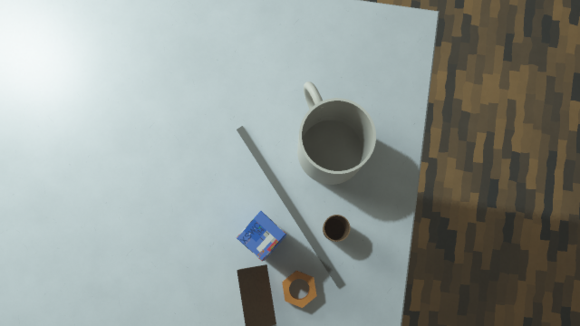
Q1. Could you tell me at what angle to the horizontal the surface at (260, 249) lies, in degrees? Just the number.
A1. 0

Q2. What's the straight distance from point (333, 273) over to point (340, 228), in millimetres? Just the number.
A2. 55

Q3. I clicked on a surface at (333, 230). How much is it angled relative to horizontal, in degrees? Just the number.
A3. 0

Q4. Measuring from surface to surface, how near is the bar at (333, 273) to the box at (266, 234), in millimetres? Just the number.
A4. 19

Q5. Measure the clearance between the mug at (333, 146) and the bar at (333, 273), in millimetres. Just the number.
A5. 34

